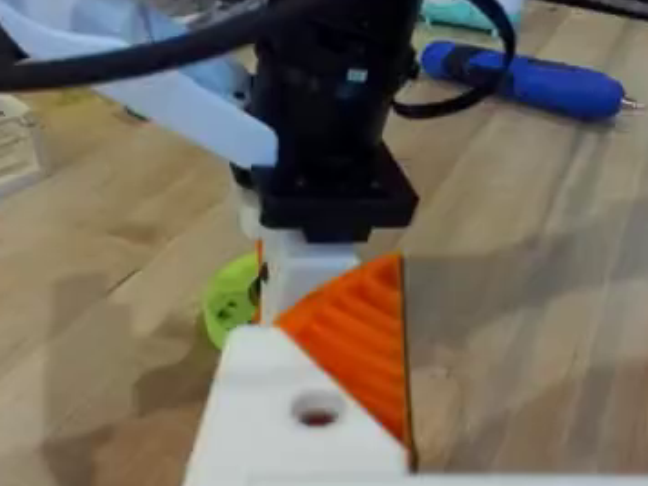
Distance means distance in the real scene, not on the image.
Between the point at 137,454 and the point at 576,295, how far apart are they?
0.28 metres

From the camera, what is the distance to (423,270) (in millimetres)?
439

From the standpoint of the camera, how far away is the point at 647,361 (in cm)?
37.2

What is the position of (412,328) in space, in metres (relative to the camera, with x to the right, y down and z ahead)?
(0.054, 0.052, 0.397)

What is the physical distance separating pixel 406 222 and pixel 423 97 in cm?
40.8

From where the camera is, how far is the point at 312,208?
0.849 ft

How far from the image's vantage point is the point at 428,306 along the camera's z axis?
41.1 centimetres

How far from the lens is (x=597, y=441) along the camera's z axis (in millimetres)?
329

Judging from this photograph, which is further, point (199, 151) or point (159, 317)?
point (199, 151)

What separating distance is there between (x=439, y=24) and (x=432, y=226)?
429mm

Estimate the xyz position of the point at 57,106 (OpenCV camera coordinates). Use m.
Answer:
(-0.234, -0.121, 0.624)

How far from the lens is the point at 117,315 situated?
0.41m

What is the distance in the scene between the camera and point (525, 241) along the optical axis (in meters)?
0.47

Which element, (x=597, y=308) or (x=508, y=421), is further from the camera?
(x=597, y=308)

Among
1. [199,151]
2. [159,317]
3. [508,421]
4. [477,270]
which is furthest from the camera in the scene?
[199,151]

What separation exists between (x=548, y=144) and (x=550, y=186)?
0.07m

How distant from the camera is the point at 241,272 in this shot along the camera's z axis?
0.41 metres

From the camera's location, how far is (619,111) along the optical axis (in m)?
0.64

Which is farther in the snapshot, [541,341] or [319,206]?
[541,341]

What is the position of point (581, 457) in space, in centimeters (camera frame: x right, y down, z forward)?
(13.0, 10.9, 32.2)

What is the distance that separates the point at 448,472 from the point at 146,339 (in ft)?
0.61

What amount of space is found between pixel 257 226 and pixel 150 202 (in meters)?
0.24

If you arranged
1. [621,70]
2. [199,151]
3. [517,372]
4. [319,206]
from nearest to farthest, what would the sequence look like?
[319,206] → [517,372] → [199,151] → [621,70]
